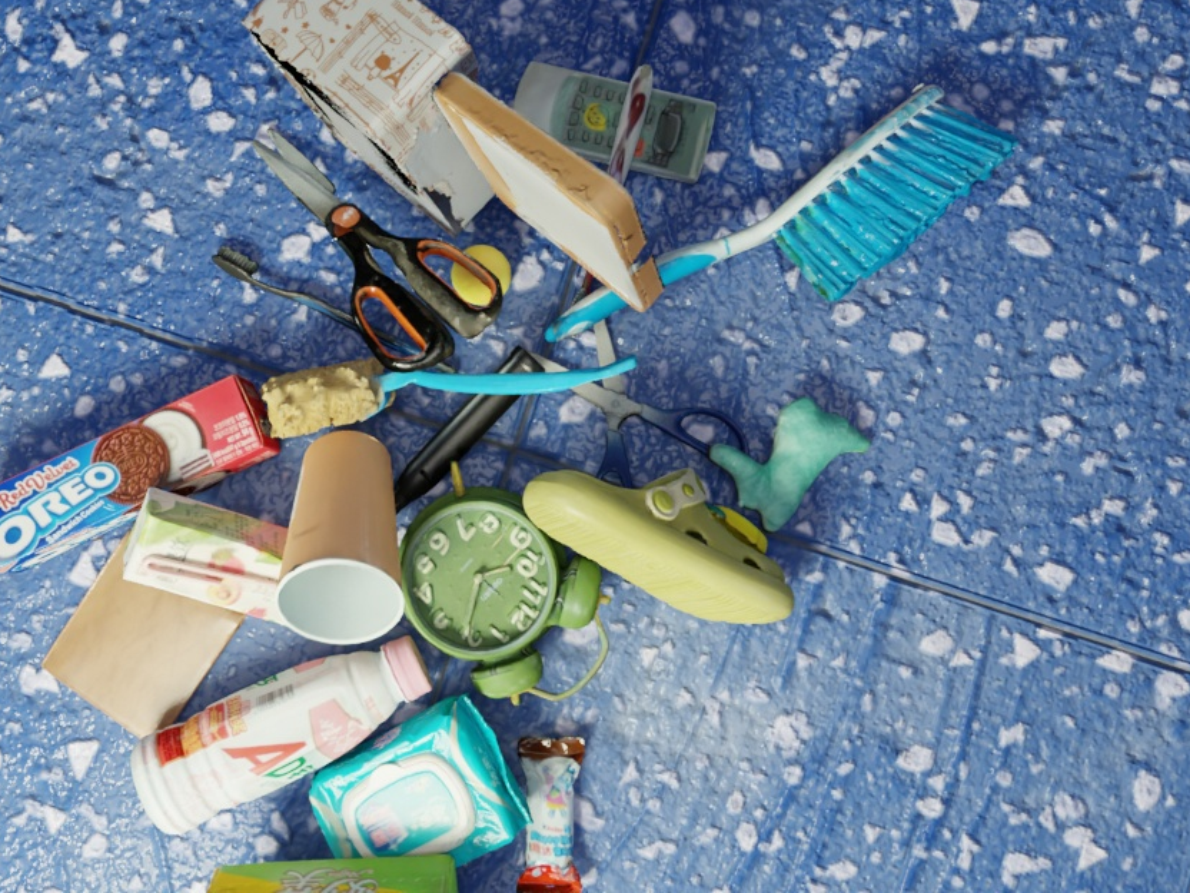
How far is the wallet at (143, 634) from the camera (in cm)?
89.4
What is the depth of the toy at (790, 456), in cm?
86.0
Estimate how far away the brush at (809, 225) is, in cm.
85.6
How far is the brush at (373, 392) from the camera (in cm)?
84.8
